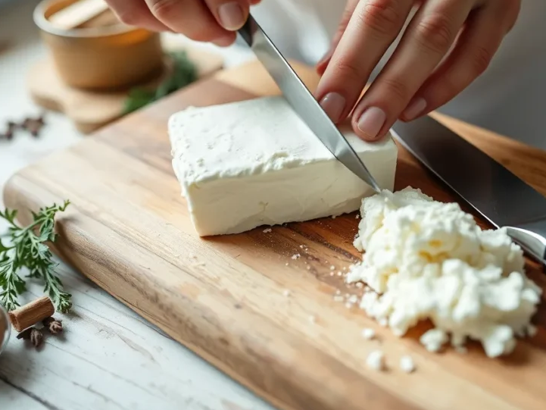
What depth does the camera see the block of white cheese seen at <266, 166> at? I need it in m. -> About 0.415 m.
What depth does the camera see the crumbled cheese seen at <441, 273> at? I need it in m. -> About 0.374 m.
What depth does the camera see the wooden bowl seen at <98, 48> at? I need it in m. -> About 0.546 m.
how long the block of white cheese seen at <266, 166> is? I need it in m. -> About 0.102 m.
